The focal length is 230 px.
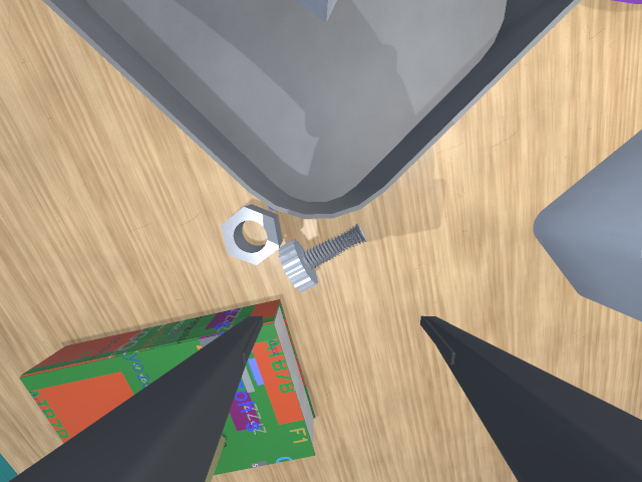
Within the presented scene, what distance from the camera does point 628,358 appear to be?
227mm

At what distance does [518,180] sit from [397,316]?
0.487 ft

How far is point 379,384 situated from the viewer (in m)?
0.228

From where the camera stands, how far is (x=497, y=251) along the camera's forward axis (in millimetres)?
196

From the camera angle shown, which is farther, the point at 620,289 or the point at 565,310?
the point at 565,310

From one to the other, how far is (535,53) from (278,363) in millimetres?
292

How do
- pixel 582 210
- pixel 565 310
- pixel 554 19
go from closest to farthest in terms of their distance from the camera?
pixel 554 19, pixel 582 210, pixel 565 310

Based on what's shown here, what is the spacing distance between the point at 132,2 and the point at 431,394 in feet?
1.295

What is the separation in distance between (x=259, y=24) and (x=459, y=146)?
0.537 ft

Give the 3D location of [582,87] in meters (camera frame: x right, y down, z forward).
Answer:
(0.190, -0.111, 0.166)

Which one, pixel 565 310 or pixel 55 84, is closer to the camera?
pixel 55 84

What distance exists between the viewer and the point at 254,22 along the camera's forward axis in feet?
0.490

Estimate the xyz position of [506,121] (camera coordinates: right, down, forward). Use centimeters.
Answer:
(13.8, -8.9, 17.0)

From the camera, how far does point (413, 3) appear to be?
0.149m

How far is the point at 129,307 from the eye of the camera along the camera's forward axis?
201 millimetres

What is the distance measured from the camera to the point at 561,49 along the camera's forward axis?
0.160m

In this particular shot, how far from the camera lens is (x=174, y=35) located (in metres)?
0.150
